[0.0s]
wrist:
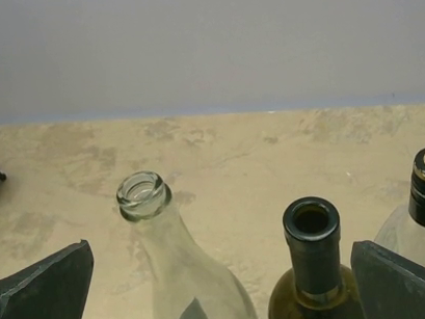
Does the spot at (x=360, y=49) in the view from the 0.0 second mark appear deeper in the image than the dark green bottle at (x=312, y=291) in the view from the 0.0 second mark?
yep
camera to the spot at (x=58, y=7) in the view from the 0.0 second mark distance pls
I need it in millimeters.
705 mm
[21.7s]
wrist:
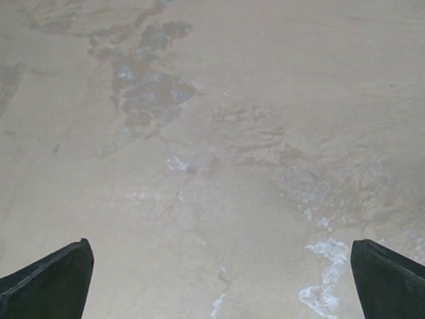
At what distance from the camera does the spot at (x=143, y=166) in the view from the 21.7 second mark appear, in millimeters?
438 mm
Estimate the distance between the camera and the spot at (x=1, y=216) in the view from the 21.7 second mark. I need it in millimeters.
463 mm
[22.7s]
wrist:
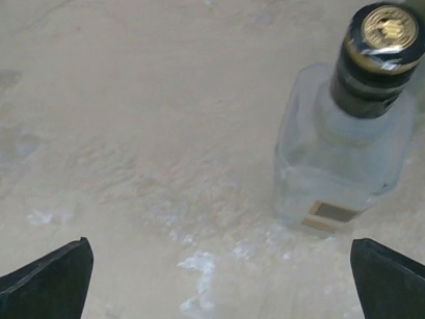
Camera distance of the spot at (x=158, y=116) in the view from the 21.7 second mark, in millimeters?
457 mm
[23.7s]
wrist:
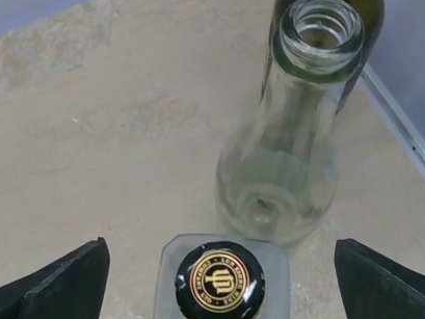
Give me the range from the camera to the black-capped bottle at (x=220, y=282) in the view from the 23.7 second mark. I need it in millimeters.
141 mm
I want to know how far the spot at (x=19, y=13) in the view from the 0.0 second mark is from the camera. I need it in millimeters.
726 mm
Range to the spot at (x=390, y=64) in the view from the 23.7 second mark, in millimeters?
505 mm
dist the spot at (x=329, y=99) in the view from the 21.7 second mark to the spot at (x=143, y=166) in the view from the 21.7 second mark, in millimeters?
187 mm
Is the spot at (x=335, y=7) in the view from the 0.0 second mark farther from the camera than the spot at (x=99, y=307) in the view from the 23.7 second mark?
yep
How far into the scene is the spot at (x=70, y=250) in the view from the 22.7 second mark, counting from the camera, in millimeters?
130 mm
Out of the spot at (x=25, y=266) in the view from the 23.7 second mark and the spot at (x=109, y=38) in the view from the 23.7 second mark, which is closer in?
the spot at (x=25, y=266) in the view from the 23.7 second mark
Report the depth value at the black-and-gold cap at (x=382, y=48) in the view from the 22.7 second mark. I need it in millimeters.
153 mm
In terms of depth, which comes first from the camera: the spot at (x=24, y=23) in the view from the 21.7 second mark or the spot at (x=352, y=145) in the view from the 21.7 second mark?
the spot at (x=352, y=145) in the view from the 21.7 second mark
